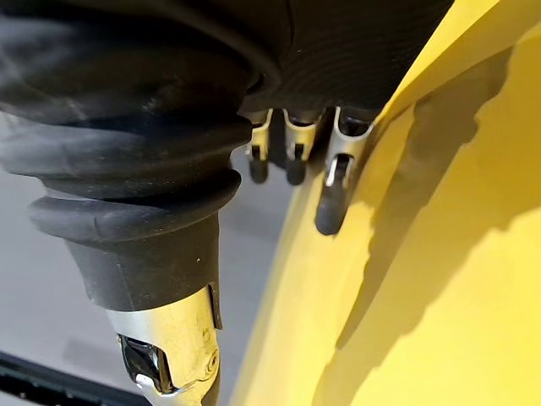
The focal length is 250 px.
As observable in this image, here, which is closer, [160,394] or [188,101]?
[188,101]

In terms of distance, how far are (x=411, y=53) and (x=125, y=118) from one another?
7.1 cm

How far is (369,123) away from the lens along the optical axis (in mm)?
105

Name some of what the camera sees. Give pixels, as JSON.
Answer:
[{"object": "yellow board", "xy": [439, 255]}]

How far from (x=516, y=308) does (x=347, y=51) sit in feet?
0.271

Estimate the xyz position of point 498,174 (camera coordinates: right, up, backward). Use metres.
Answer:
(0.076, 0.013, -0.083)

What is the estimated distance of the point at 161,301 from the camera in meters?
0.070

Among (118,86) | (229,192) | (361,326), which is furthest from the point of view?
(361,326)

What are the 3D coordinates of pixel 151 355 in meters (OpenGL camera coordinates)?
(-0.034, -0.042, -0.077)

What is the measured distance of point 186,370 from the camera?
0.083 m

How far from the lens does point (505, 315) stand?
72 millimetres

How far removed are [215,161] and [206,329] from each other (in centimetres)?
5.4

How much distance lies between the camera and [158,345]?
0.076 meters

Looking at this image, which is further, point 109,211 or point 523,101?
point 523,101

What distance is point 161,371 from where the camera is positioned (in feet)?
0.262

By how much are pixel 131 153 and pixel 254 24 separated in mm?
34

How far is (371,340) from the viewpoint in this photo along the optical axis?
11.7cm

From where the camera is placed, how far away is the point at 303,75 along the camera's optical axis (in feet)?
0.234
